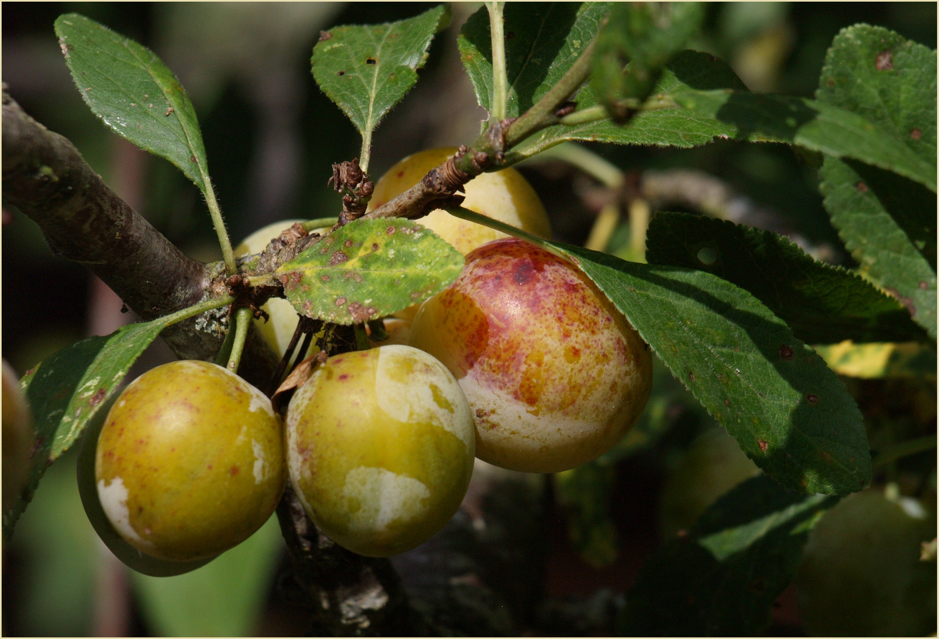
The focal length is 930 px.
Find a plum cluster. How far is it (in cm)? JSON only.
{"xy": [384, 400], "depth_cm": 13.3}
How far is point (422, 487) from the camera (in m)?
0.133
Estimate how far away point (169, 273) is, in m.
0.152
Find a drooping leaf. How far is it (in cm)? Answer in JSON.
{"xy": [737, 366], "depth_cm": 14.8}
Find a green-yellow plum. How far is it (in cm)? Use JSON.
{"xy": [536, 358], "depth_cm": 14.3}
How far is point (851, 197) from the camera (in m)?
0.195
